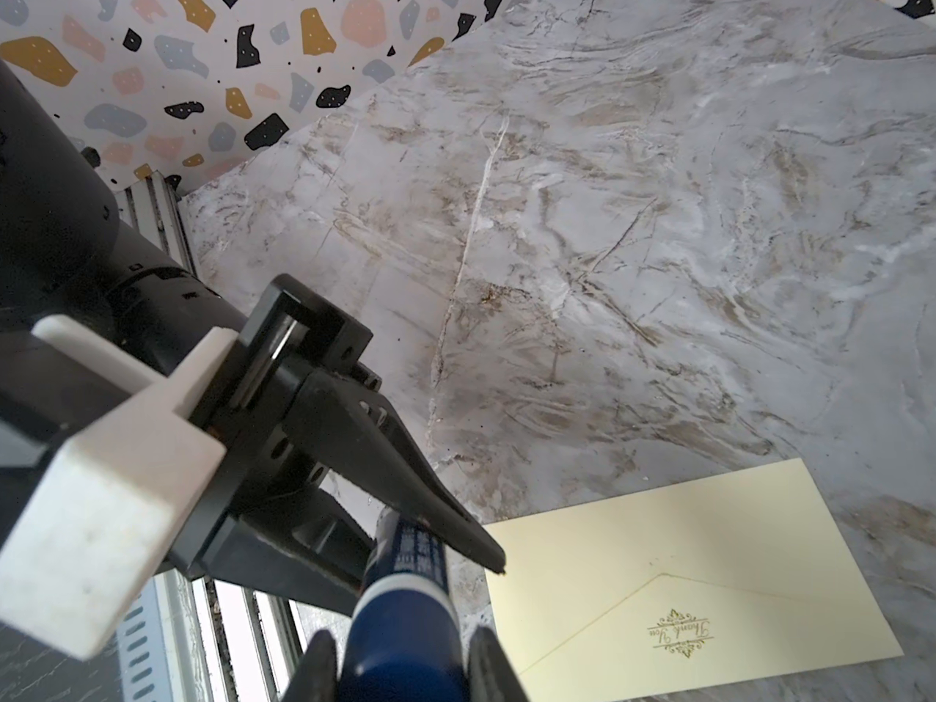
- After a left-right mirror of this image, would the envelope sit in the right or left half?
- left
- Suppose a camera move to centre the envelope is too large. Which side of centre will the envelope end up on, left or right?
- left
